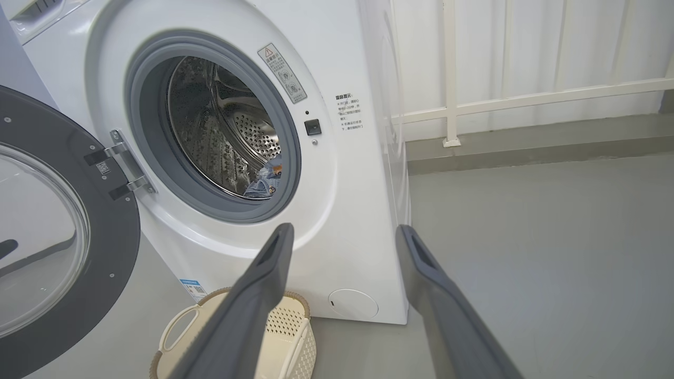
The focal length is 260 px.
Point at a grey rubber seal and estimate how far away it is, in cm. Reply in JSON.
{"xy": [174, 45], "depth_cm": 37.0}
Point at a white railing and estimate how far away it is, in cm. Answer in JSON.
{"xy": [614, 88], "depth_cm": 89.4}
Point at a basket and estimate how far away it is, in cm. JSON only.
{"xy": [288, 317], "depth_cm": 57.1}
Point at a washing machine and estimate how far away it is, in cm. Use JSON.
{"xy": [228, 99], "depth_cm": 75.3}
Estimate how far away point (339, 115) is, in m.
0.344
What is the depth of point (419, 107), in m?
1.093
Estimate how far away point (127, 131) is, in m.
0.484
